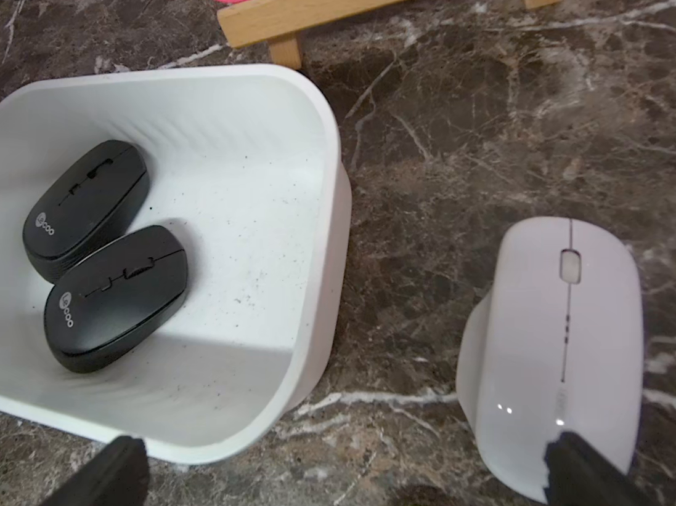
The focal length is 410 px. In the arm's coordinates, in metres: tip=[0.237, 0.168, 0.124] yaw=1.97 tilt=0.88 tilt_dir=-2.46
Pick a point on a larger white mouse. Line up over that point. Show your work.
Larger white mouse: at (554, 332)
Where the gripper would land: (417, 427)
Offset right in the picture ≈ 0.060 m
Offset up in the picture ≈ 0.035 m
Picture right, in the arm's axes = (cos(yaw), sin(yaw)) = (cos(1.97), sin(1.97)) = (-0.389, 0.921)
Picture up, in the arm's axes = (-sin(yaw), cos(yaw)) = (-0.921, -0.389)
Move = offset right × picture right + offset up × picture up = 0.060 × (-0.389, 0.921) + 0.035 × (-0.921, -0.389) = (-0.056, 0.042) m
Target = tip + move = (0.237, 0.168) + (-0.056, 0.042) = (0.181, 0.210) m
Length of the move = √((-0.056)² + 0.042²) = 0.070 m
Lined up to begin with (within 0.02 m)? 0.070 ≥ 0.02, so no
